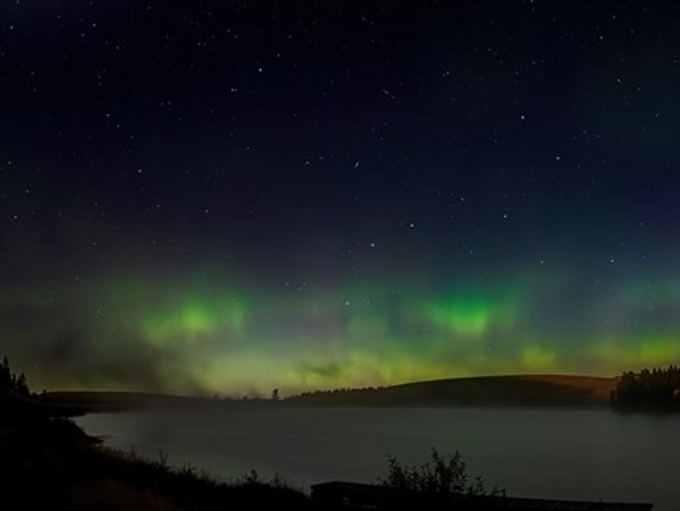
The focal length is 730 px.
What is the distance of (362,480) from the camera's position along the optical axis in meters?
57.8

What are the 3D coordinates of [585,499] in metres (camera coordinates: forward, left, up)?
(49.89, -17.10, -16.98)

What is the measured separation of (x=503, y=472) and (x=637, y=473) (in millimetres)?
12927

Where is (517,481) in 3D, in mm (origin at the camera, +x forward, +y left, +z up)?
(61061, -15048, -19188)

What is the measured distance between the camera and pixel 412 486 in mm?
17669

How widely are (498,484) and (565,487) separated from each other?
541cm

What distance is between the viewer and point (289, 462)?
253ft

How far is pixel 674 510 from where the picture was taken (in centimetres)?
4644

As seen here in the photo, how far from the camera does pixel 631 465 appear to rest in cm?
7673

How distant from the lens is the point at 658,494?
53.5 metres

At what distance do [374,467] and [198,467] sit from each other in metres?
17.6

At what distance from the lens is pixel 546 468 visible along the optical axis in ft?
239

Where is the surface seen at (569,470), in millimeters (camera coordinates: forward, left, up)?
(72155, -23108, -21659)

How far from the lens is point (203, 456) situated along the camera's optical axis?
264ft

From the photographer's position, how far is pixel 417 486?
1877 centimetres

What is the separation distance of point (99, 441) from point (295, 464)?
20.0 m

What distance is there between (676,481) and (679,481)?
0.38m
